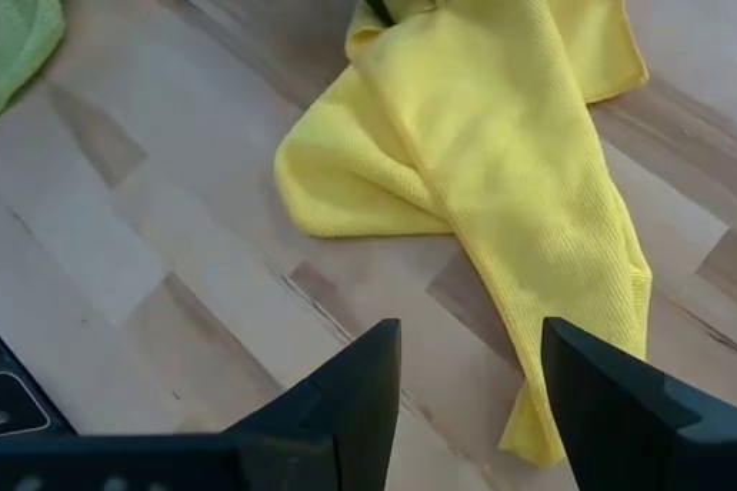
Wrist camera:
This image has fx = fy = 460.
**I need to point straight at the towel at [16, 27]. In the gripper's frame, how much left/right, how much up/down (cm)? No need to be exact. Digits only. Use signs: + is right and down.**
[-29, -9]

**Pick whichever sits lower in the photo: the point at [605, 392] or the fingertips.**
The point at [605, 392]

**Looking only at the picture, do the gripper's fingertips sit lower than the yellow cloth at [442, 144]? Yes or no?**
Yes

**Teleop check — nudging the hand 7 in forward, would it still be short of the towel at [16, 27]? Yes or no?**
Yes

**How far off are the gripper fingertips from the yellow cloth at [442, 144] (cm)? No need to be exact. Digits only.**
16

